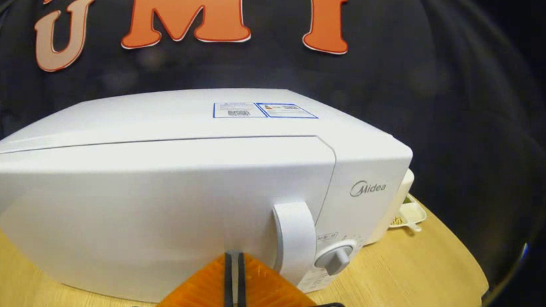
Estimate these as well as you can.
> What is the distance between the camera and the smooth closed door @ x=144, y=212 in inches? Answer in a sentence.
That's 4.1 inches.
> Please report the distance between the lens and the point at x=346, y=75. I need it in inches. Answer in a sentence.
I'd say 23.4 inches.
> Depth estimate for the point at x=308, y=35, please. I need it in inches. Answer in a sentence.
That's 20.1 inches.
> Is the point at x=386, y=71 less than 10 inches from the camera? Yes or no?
no
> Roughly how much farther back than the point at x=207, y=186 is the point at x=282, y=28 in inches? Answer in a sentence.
The point at x=282, y=28 is 14.9 inches farther back.
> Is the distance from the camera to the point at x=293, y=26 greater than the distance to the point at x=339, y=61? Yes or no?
no
